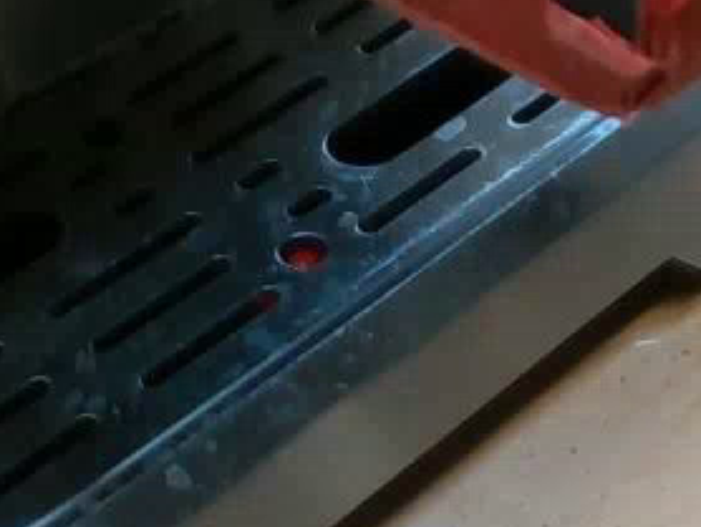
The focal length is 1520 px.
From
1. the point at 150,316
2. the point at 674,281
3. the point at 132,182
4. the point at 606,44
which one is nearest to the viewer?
the point at 606,44

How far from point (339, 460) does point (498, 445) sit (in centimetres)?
6.3

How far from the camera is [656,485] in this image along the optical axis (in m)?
0.344

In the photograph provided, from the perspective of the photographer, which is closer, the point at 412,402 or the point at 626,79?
the point at 626,79

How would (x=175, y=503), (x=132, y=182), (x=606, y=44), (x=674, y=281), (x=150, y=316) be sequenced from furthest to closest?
(x=674, y=281), (x=132, y=182), (x=150, y=316), (x=175, y=503), (x=606, y=44)

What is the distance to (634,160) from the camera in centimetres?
34.9

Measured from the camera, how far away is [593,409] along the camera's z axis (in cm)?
36.2

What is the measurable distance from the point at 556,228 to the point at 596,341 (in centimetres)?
5.3

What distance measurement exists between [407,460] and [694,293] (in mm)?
107

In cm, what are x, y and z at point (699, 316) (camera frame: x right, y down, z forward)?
(8.4, 1.3, 38.5)

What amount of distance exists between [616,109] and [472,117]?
0.215 meters

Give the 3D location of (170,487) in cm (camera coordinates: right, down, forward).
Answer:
(-3.3, 4.2, 28.2)

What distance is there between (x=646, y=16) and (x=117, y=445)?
17.5 cm

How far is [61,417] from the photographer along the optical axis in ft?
0.960

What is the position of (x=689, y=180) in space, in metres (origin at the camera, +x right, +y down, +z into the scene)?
(0.076, -0.018, 0.361)

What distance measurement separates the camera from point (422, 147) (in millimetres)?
350

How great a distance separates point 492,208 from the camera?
1.096ft

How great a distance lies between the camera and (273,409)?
296 millimetres

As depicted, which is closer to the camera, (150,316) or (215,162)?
(150,316)

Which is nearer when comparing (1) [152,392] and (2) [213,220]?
(1) [152,392]

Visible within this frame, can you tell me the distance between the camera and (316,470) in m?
0.301

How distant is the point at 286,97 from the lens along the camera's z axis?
1.213ft

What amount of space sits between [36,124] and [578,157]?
12.7 centimetres
